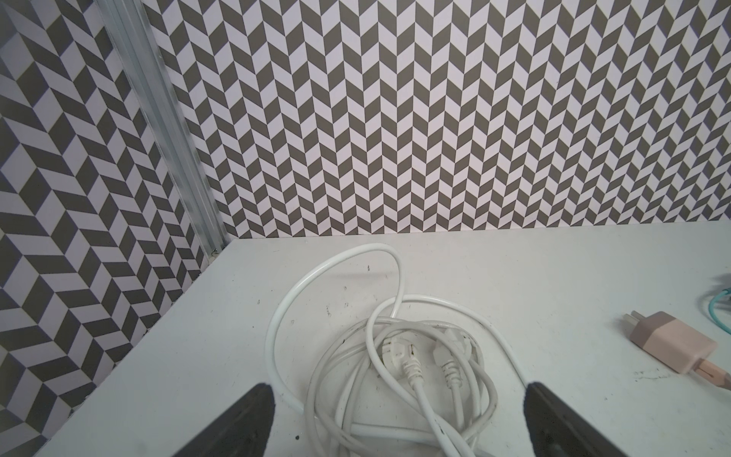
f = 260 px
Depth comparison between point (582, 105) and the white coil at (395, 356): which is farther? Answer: Point (582, 105)
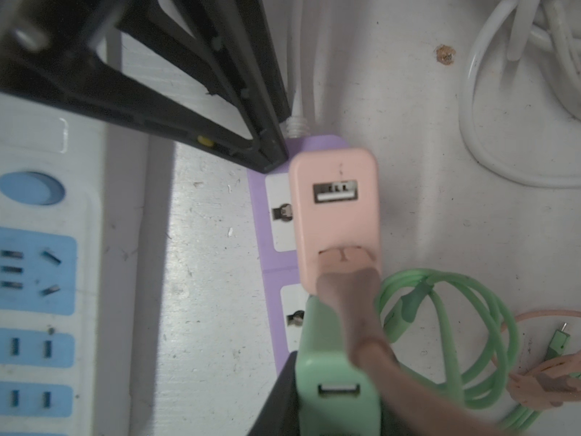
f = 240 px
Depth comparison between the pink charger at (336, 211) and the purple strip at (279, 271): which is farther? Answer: The purple strip
